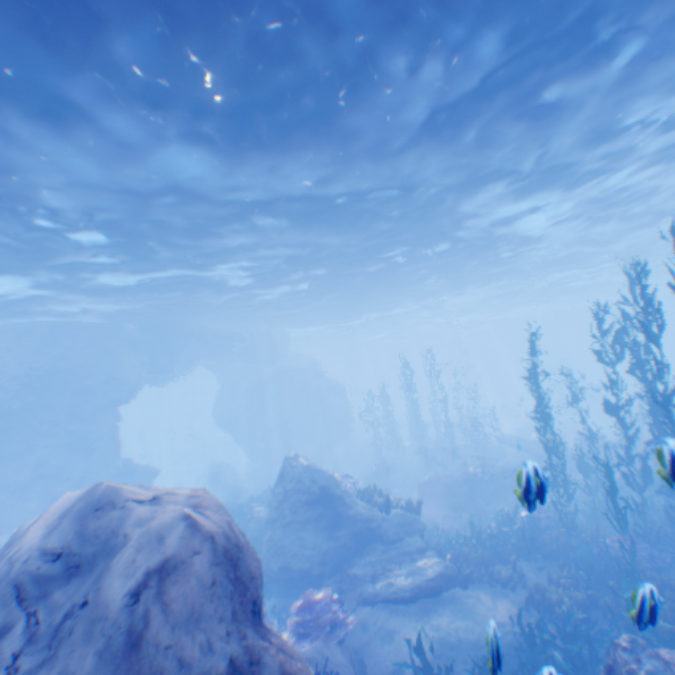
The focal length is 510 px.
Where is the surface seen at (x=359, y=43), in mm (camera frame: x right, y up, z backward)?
(452, 5577, -9543)

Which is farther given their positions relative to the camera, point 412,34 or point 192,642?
point 412,34

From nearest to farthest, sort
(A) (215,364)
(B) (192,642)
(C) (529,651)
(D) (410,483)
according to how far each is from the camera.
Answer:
(B) (192,642) → (C) (529,651) → (D) (410,483) → (A) (215,364)

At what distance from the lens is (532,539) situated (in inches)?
577

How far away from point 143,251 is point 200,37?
37.0ft

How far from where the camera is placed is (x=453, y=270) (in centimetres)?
3110

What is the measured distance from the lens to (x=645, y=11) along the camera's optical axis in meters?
9.73

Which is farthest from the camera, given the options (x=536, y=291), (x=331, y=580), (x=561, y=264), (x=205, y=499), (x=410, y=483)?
(x=536, y=291)

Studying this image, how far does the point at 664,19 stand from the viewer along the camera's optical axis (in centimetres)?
1005

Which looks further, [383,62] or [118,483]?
[383,62]

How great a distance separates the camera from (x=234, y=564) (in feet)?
19.0

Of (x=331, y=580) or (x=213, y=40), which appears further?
(x=331, y=580)

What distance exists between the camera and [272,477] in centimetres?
4001

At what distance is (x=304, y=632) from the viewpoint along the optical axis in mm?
10304

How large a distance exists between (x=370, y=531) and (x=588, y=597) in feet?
20.1

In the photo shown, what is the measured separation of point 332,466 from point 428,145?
26.9 metres

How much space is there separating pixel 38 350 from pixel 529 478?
2684cm

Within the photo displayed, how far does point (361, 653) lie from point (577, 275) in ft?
124

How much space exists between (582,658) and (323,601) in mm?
5291

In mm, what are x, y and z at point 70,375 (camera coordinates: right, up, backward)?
(-13908, -1973, -27884)

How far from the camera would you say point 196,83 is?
1004 centimetres

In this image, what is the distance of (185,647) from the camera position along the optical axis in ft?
15.2

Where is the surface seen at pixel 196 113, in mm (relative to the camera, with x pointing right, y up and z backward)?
(-2971, 4789, -11022)
